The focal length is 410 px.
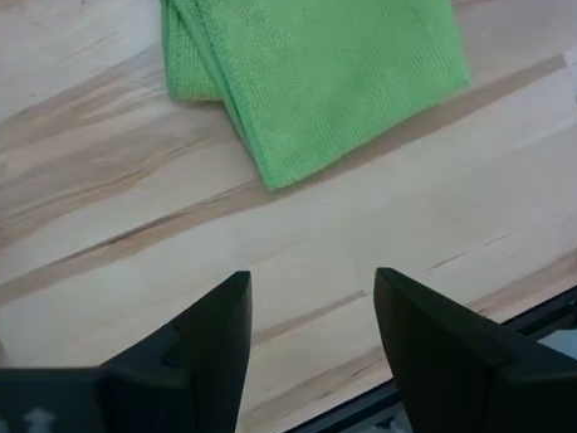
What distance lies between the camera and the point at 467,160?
24.8 cm

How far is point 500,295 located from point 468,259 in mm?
33

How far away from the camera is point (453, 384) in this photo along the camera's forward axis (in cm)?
6.9

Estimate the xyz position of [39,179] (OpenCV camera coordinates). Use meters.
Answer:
(-0.128, -0.019, 0.203)

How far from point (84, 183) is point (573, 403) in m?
0.216

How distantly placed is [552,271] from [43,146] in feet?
1.013

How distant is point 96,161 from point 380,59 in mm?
158

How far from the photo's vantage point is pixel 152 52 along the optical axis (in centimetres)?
20.9

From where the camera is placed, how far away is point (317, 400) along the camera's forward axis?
0.240 m

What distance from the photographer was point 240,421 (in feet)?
0.763

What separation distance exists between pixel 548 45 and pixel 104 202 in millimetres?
277

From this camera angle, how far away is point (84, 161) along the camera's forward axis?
8.13 inches

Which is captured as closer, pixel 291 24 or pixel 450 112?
pixel 291 24

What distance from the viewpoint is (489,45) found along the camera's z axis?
245mm

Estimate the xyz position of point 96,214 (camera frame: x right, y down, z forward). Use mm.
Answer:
(-101, -1, 209)

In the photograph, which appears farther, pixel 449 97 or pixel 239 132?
pixel 449 97

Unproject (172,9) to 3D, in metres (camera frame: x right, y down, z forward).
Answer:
(-0.058, -0.104, 0.202)

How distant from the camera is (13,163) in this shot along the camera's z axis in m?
0.200

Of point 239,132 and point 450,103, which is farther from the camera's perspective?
point 450,103

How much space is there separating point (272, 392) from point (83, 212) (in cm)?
14.5

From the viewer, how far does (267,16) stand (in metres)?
0.196
